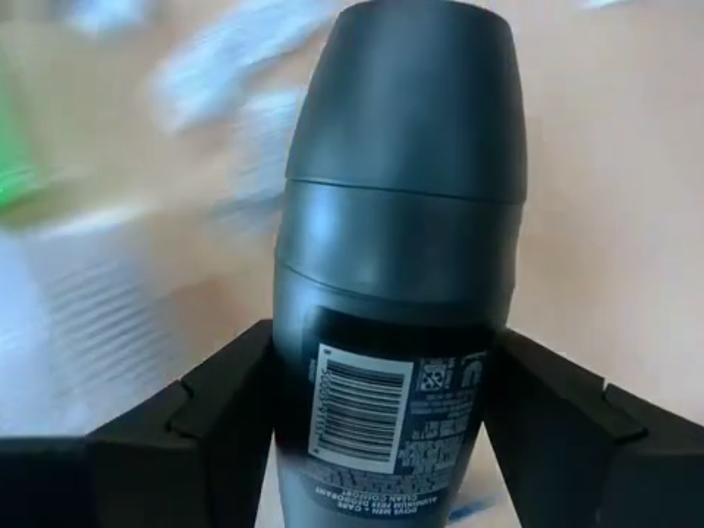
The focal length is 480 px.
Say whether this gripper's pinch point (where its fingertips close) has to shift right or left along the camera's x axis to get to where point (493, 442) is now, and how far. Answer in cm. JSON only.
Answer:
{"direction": "right", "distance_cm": 2.2}

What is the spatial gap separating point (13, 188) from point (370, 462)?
0.269 m

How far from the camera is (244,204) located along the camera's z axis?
236mm

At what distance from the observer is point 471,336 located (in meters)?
0.081

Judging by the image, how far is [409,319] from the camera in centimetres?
7.7

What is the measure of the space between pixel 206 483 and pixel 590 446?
52mm

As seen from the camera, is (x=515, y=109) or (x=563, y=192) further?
(x=563, y=192)

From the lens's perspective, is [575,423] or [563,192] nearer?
[575,423]

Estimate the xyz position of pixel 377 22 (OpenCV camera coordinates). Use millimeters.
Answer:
(4, -40, 78)

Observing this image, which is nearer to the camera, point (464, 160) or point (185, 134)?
point (464, 160)

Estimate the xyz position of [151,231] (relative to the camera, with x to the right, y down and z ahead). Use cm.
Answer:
(-10.2, -1.7, 23.9)

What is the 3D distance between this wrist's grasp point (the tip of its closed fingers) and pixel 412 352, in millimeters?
33

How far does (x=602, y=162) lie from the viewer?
180 mm

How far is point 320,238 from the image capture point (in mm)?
80

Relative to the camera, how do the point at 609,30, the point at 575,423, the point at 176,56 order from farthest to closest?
the point at 176,56 → the point at 609,30 → the point at 575,423

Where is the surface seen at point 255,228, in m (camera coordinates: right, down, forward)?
(-0.048, -0.018, 0.237)

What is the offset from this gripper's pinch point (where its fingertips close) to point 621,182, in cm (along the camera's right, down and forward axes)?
(9.4, -5.0, 6.9)

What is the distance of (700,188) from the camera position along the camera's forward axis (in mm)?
171

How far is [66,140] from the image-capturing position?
267 mm

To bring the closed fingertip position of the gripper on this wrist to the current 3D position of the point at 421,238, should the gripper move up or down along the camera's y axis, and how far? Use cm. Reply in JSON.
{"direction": "up", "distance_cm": 2.4}

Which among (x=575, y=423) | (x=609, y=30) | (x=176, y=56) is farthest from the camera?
(x=176, y=56)

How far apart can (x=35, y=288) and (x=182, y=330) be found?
3.50 inches

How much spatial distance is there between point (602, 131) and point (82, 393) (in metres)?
0.283

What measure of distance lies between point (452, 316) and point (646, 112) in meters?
0.143

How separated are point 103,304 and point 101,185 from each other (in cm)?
7.1

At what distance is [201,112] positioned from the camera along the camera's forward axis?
0.233m

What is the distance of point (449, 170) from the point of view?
7.5cm
